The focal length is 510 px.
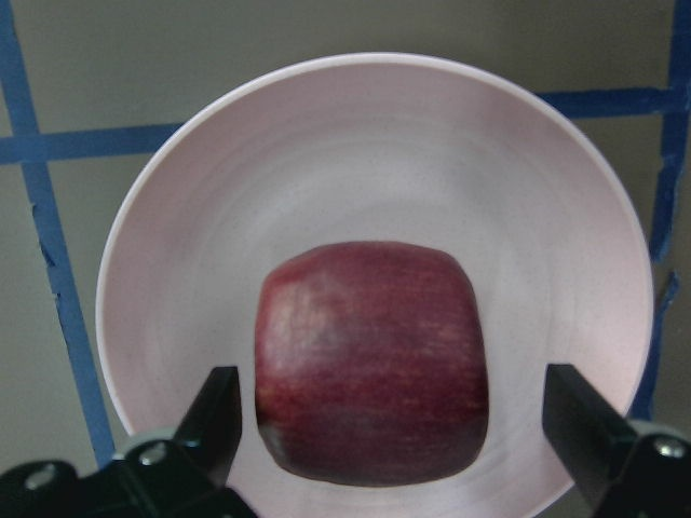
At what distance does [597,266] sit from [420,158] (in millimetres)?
75

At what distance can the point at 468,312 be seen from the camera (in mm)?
135

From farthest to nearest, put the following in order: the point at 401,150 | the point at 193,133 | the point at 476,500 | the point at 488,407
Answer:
the point at 476,500 > the point at 401,150 > the point at 193,133 > the point at 488,407

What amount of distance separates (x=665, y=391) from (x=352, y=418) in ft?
0.538

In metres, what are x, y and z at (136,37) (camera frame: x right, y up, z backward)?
(-0.075, 0.076, -0.175)

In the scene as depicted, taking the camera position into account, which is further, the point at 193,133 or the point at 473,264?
the point at 473,264

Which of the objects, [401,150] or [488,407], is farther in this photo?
[401,150]

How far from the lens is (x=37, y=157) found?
0.610ft

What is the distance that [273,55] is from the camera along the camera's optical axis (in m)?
0.177

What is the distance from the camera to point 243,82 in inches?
7.07

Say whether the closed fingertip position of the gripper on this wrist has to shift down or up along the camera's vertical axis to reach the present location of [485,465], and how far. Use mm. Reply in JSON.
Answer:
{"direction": "down", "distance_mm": 50}

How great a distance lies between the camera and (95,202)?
191 mm

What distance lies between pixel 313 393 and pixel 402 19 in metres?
0.128

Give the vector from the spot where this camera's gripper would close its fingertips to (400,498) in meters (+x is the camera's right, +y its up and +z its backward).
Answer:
(0.008, -0.066, -0.060)

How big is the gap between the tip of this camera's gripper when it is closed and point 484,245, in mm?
67

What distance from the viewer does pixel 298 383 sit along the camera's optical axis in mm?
130

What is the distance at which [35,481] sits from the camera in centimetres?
9.0

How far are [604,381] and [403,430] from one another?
0.345ft

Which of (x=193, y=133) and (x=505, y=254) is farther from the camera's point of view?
(x=505, y=254)

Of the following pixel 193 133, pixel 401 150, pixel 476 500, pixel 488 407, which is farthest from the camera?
pixel 476 500

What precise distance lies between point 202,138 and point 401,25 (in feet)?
0.257

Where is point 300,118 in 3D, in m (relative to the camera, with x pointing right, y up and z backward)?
(-0.018, 0.046, -0.168)

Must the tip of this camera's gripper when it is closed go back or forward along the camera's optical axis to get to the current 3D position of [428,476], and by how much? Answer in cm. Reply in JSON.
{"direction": "back", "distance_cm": 2.2}

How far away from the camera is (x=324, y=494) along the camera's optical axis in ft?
0.710

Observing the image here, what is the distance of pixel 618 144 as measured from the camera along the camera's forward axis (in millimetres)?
187

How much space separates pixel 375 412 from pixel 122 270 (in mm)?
103

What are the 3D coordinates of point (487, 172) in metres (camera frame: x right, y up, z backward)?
(0.048, 0.031, -0.181)
